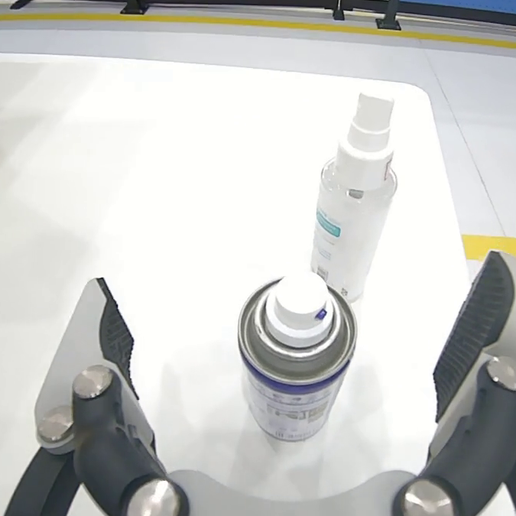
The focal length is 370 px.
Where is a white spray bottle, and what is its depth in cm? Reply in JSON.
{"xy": [358, 183], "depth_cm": 17.5}
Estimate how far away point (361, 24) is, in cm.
202.1
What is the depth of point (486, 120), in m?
1.516
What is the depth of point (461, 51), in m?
1.886
